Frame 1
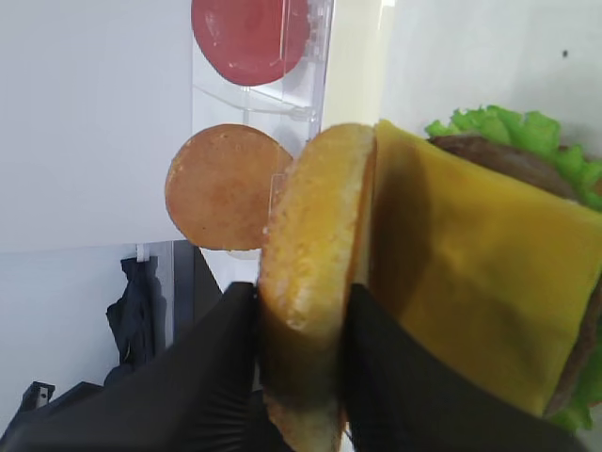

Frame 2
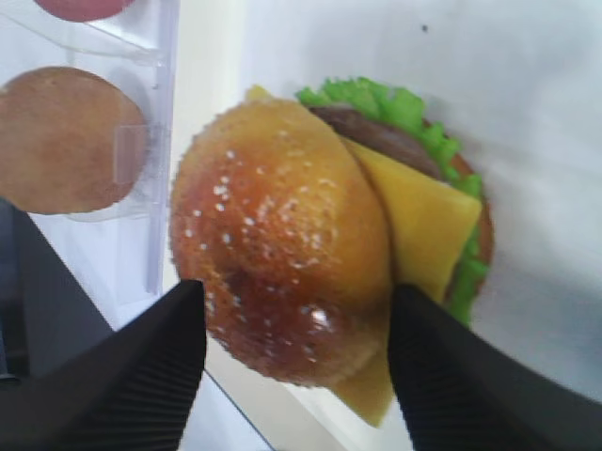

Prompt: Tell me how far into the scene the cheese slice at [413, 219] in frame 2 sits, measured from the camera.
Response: 4.7 inches

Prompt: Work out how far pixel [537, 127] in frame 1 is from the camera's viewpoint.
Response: 5.3 inches

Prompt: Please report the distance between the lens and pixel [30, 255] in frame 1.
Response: 51.1 inches

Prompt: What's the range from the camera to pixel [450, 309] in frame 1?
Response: 5.5 inches

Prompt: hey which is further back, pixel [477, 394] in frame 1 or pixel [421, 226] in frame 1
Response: pixel [421, 226] in frame 1

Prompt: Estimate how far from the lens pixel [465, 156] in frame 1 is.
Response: 5.3 inches

